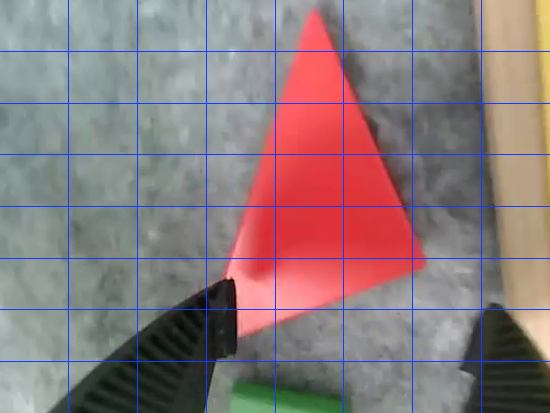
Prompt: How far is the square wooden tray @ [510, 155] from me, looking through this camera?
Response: 11.5 centimetres

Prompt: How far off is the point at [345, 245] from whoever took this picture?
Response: 12.9 centimetres

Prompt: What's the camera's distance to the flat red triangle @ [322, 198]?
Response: 12.8 centimetres

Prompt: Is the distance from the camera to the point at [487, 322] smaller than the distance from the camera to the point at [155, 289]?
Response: yes

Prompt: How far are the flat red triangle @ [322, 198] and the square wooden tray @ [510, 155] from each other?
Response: 4.6 centimetres

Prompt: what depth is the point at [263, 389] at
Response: 14.7 centimetres

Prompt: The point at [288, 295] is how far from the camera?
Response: 13.7 centimetres

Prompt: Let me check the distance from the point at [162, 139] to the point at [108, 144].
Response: 1.7 centimetres

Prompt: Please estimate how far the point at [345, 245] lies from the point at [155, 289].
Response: 6.2 centimetres

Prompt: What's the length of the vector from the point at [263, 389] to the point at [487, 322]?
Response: 7.2 centimetres

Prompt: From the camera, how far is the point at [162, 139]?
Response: 13.7 centimetres

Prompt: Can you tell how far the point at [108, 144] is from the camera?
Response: 14.2 centimetres

